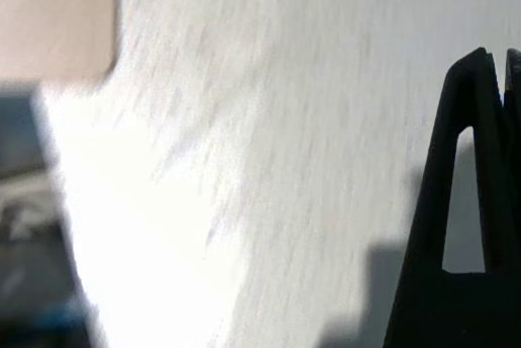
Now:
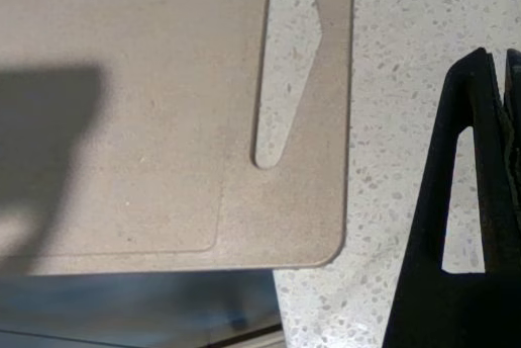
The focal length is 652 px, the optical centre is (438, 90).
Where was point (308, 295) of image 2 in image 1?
[79, 110]
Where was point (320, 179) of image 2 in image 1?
out of view
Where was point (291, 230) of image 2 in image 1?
[56, 44]
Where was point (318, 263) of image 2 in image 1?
[89, 78]
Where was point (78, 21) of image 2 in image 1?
out of view
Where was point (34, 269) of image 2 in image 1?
out of view
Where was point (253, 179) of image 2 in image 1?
out of view
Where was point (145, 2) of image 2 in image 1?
out of view
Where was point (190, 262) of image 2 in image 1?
out of view
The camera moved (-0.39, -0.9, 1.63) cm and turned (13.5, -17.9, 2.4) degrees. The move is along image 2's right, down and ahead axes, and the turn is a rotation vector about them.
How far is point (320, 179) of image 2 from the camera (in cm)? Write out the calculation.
Match in image 1: out of view, so can't triangulate
Estimated depth ≈ 33.3 cm
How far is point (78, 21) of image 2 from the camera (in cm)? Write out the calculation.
Match in image 1: out of view, so can't triangulate
Estimated depth ≈ 38.9 cm
